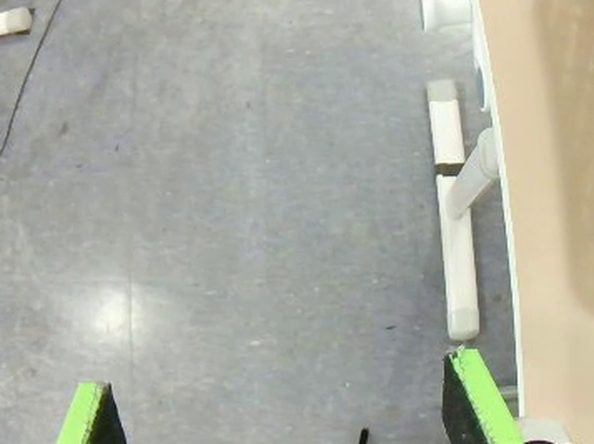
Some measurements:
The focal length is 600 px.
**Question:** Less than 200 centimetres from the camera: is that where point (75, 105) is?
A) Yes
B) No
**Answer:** A

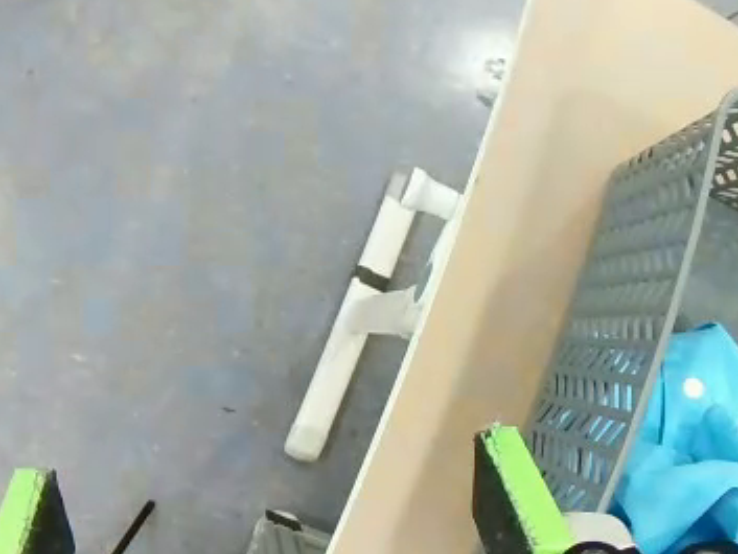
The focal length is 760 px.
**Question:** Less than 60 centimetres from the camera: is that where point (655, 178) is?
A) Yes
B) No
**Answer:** A

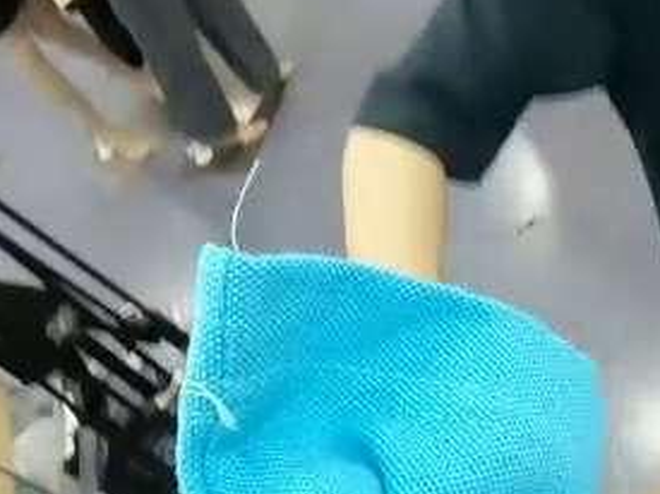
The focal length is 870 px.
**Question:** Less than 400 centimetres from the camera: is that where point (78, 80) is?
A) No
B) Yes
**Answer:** B

